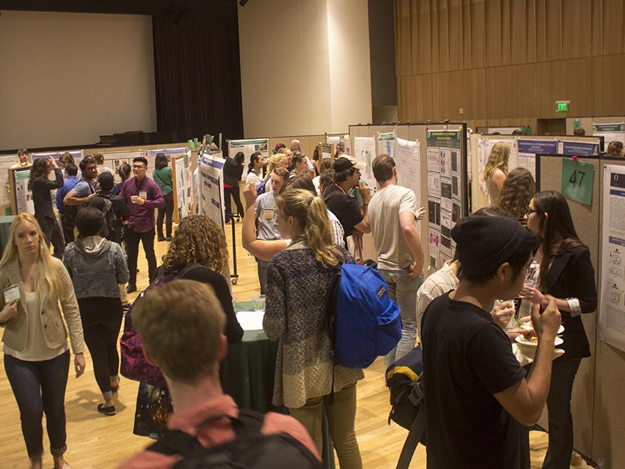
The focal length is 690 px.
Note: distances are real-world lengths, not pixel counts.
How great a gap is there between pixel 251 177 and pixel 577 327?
4.10 metres

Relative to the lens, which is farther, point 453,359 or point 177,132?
point 177,132

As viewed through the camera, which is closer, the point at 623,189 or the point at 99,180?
the point at 623,189

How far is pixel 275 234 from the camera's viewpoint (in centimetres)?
543

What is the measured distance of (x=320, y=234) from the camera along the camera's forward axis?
9.72ft

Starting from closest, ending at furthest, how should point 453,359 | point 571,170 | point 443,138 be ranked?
point 453,359 → point 571,170 → point 443,138

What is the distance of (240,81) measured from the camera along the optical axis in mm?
19159

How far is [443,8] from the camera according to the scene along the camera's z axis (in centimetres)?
1598

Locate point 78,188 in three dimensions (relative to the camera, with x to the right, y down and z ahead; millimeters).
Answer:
(-2620, -518, 7524)

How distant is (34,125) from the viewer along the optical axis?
16.7 meters

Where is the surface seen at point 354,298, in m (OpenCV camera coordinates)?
(0.17, 0.27, 2.90)

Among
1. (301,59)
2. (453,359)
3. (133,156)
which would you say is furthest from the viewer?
(301,59)

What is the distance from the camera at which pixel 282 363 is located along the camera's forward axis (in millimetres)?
3042

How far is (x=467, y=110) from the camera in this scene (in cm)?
1606

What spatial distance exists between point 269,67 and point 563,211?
1530 cm

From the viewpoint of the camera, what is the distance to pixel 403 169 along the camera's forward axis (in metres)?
6.43

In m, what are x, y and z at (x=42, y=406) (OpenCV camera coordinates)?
(-1.53, 0.98, 3.81)

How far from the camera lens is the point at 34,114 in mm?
16660

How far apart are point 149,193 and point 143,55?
11.6m

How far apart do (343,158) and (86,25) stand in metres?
14.1

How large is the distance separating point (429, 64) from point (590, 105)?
4130mm

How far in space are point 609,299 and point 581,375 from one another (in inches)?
22.1

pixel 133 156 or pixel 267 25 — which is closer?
pixel 133 156
